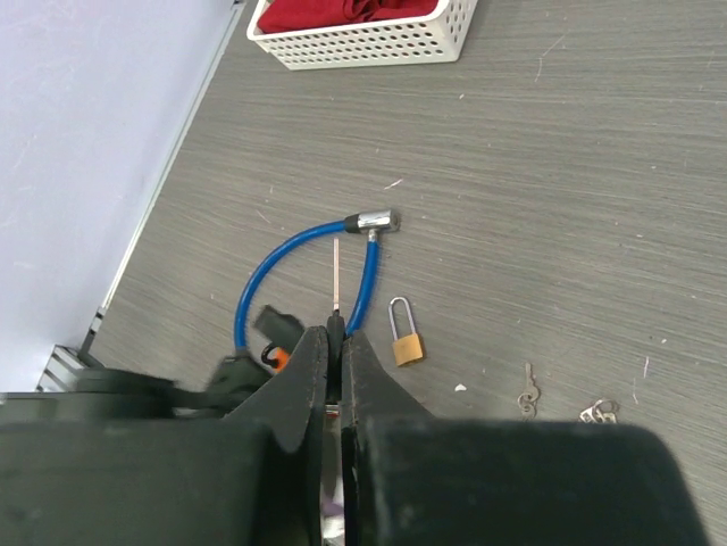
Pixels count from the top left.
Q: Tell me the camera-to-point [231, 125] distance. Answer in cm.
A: 75.5 centimetres.
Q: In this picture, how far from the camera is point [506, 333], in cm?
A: 45.9 centimetres.
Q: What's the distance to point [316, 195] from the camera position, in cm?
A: 62.5 centimetres.
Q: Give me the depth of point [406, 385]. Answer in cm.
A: 49.2 centimetres.
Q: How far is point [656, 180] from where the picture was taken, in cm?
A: 43.6 centimetres.
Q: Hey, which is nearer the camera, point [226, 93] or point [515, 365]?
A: Point [515, 365].
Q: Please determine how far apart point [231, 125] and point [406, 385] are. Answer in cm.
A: 49.6 centimetres.
